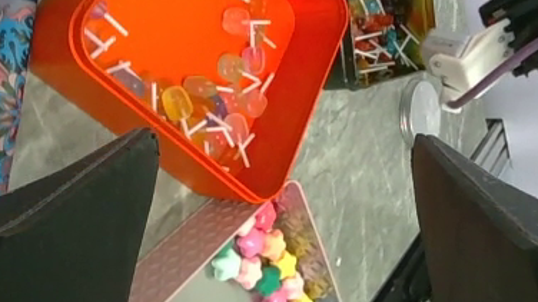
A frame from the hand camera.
jaw tips to the orange tray at [172, 19] forward along the tool axis	192 mm.
